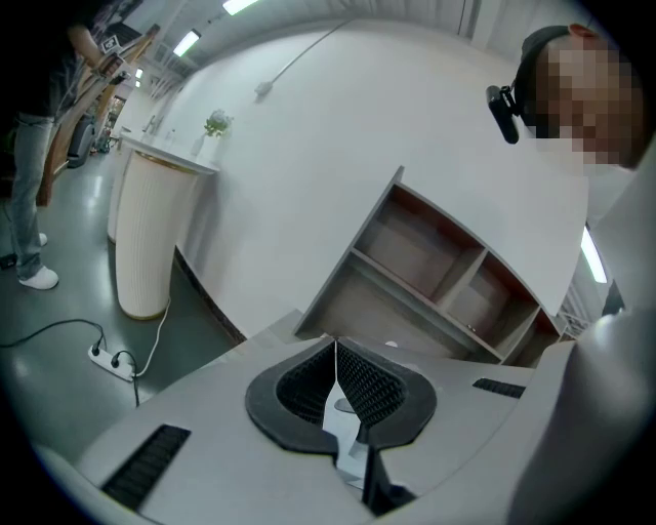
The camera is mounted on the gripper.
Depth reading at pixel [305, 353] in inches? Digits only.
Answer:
3.3
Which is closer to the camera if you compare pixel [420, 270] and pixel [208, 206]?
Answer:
pixel [420, 270]
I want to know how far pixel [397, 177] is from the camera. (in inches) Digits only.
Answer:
14.4
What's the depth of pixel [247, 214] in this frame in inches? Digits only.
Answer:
26.3
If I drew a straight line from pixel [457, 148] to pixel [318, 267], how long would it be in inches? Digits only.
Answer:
28.0
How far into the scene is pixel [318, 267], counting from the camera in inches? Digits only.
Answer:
22.8
